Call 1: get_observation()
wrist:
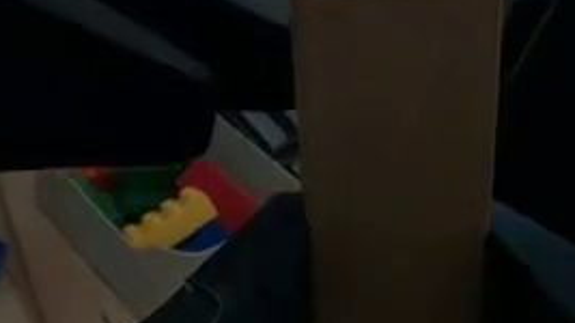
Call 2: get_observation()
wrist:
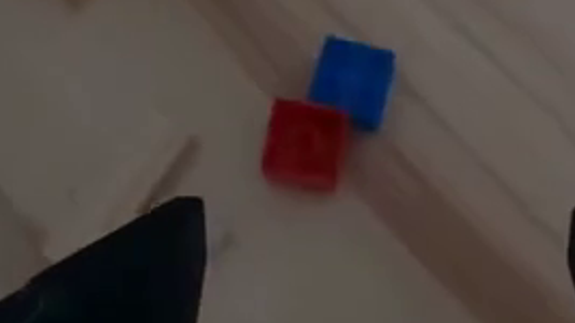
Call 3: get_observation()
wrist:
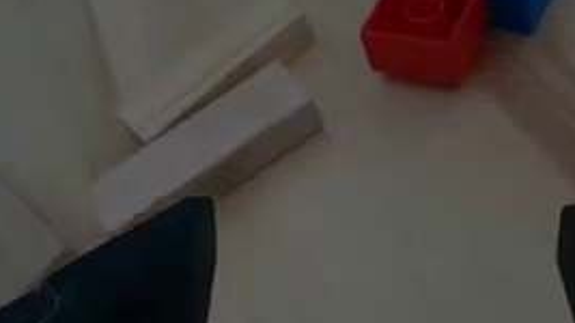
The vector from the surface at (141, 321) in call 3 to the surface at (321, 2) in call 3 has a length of 21.1 centimetres.
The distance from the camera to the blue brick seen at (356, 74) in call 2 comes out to 29.3 centimetres.
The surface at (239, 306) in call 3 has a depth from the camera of 20.4 centimetres.
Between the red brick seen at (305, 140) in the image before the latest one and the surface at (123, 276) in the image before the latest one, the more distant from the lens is the red brick seen at (305, 140) in the image before the latest one.
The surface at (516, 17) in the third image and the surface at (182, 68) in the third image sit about 11.7 centimetres from each other.
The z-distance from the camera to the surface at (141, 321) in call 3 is 7.7 centimetres.
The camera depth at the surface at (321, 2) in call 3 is 27.0 centimetres.
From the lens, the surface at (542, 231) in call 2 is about 29.7 centimetres away.
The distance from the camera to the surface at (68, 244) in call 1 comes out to 55.1 centimetres.
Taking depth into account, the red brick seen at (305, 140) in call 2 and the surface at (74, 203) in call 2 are 10.2 centimetres apart.
